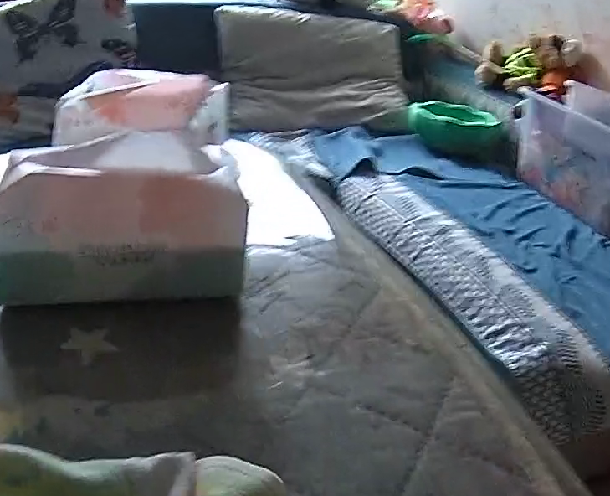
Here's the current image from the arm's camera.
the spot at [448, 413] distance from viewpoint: 0.240 m
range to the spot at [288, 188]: 0.439 m
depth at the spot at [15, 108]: 1.561 m
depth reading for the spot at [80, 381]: 0.228 m
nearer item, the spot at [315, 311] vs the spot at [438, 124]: the spot at [315, 311]
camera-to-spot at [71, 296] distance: 0.268 m
